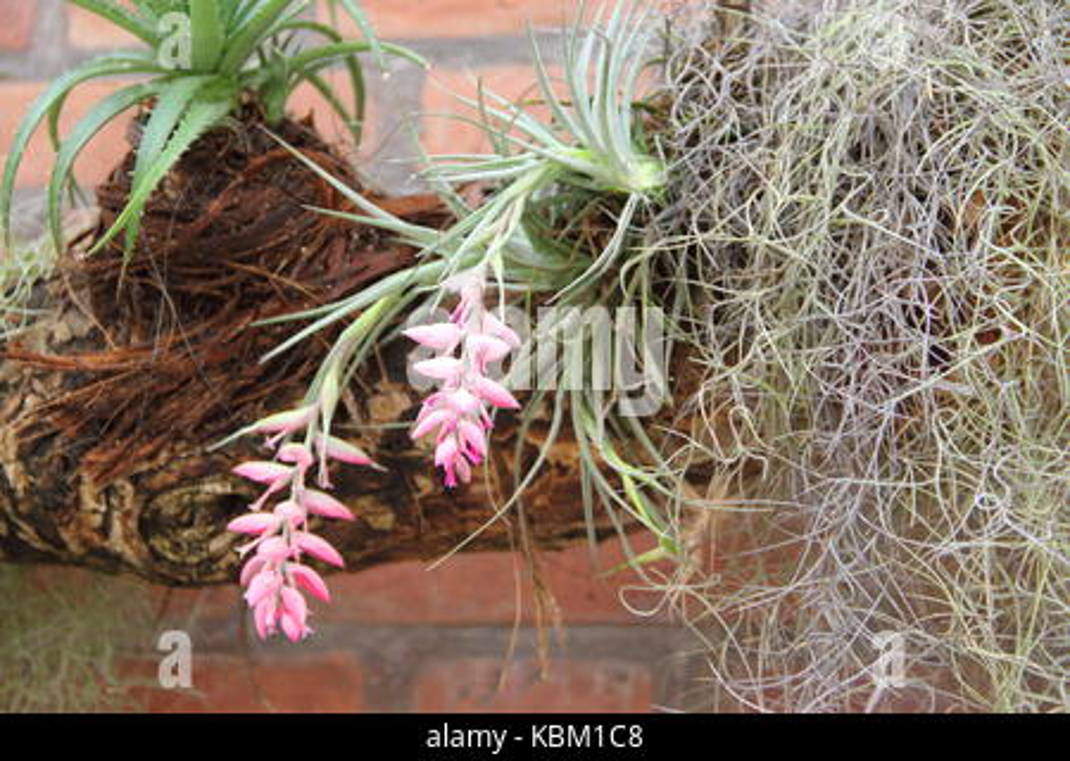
Looking at the curved flower stalk at (300,500), how wide is it, in millimeters? -> 47 mm wide.
Which is the more distant of the red brick at (455,595) and the narrow green leaf at (82,141)? -> The red brick.
So how long's the red brick at (455,595), in millimeters? -> I'd guess 247 mm.
What distance separates the curved flower stalk at (300,500) from the camera, in millimeters? -> 582 mm.
Tell me the distance between the red brick at (455,595) and the curved flower stalk at (300,500). I need it in millimeters. -> ~340 mm
